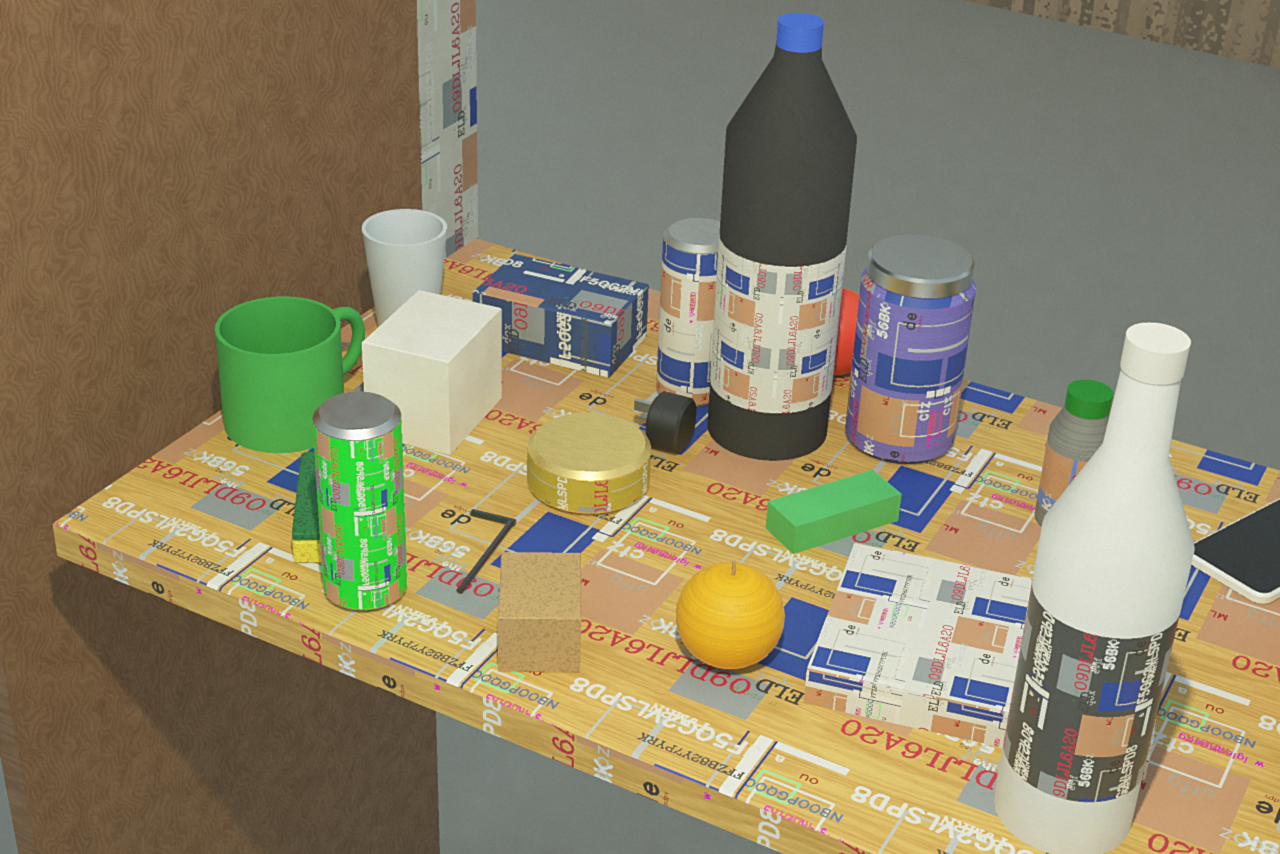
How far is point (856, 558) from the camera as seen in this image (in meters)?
1.219

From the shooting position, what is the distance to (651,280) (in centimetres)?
329.1

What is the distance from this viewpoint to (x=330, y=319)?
1366 mm

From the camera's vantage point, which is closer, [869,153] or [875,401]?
[875,401]

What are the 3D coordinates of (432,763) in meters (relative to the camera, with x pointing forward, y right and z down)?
(2.009, -0.219, 0.355)

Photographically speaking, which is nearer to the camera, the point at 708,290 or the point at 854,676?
the point at 854,676

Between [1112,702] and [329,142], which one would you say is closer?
[1112,702]

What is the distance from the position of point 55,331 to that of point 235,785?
53.3 centimetres

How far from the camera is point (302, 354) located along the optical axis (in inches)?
51.66

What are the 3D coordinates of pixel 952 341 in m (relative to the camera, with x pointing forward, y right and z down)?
(1.312, 0.215, -0.059)

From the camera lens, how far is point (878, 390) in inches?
52.54

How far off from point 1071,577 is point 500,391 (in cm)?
57.4

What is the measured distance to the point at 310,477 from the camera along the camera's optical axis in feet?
4.194

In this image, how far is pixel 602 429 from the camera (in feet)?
4.342

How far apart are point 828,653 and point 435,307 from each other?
41.9cm

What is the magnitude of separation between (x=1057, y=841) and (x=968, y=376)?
2.062 metres

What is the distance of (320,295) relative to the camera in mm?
1578
